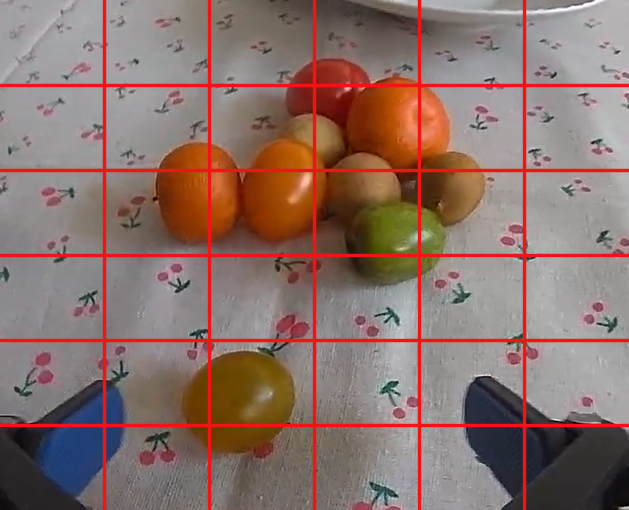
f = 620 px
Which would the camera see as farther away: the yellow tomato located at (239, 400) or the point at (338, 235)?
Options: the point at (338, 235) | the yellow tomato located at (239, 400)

the point at (338, 235)

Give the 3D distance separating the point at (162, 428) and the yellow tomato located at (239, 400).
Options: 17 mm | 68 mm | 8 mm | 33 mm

33 mm

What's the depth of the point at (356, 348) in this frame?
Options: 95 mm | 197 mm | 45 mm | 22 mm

197 mm

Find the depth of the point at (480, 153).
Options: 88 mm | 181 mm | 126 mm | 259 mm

259 mm

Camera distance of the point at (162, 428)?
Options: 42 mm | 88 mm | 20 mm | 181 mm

181 mm

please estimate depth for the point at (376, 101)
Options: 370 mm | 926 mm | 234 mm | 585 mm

234 mm

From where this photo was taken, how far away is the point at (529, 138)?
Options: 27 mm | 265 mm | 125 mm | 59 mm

265 mm

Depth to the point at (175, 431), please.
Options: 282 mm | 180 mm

180 mm

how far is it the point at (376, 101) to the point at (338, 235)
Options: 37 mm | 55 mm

55 mm

